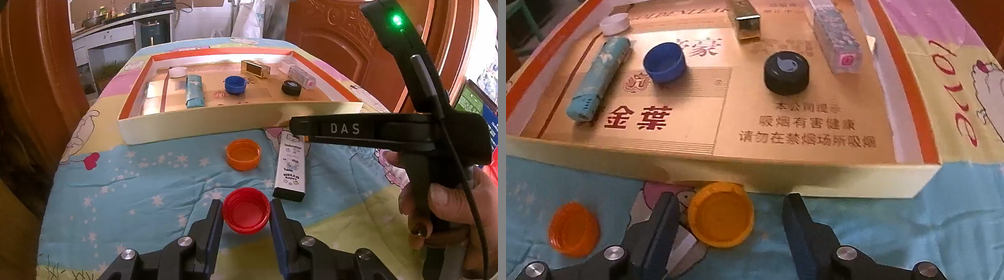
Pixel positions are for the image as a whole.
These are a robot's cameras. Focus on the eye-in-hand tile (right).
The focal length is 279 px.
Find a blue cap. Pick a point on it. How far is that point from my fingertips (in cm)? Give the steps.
Where the fingertips would meet: at (736, 203), depth ~ 12.9 cm
Blue cap: at (665, 63), depth ~ 19.2 cm
Ahead = object depth - fingertip depth = 19.2 - 12.9 = 6.3 cm
Right of the fingertips ~ -5.0 cm
Down from the fingertips ~ -8.3 cm
Total distance = sqrt(ahead**2 + right**2 + down**2) = sqrt(6.3**2 + (-5.0)**2 + (-8.3)**2) = 11.6 cm
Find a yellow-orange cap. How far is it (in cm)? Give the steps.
Position in the image: (722, 214)
Opposite edges: (720, 181), (720, 249)
Apparent size = 249 - 181 = 68 px
True size ~ 3.1 cm
Distance = focal length * true size / apparent size = 279 * 3.1 / 68 = 12.7 cm
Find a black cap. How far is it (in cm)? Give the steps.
Position in the image: (787, 73)
Opposite edges: (763, 73), (810, 73)
Apparent size = 810 - 763 = 47 px
True size ~ 2.8 cm
Distance = focal length * true size / apparent size = 279 * 2.8 / 47 = 16.6 cm
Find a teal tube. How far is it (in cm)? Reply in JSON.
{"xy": [599, 79], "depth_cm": 19.3}
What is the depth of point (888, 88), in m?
0.160
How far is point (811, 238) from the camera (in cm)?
8.4
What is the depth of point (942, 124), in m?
0.142
